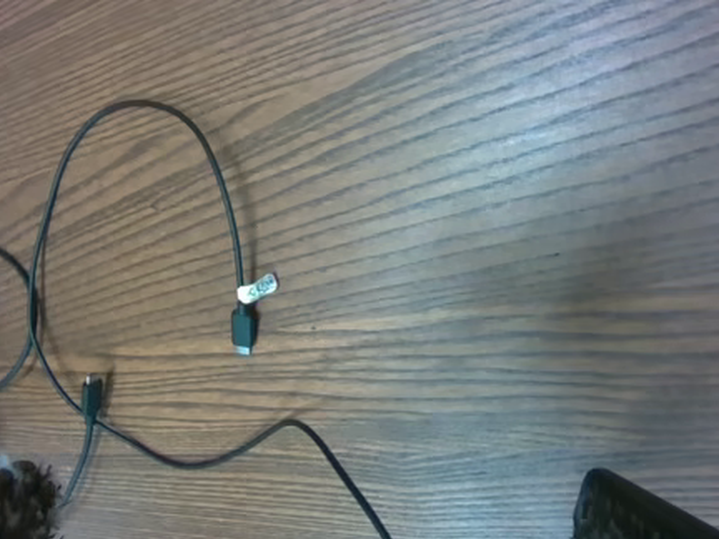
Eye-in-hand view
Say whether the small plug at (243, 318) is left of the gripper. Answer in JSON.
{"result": true}
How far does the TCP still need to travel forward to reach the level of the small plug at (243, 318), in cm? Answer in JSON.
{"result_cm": 19.3}
